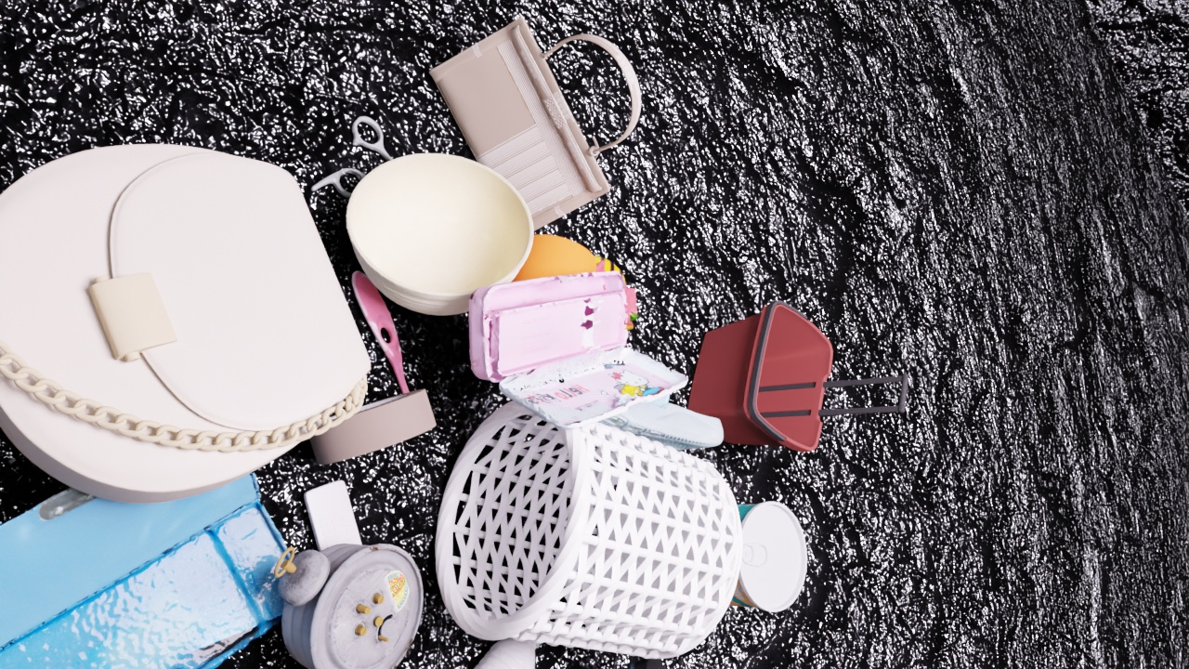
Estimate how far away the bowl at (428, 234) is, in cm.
72.2
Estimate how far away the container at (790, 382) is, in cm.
92.1
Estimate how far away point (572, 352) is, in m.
0.648
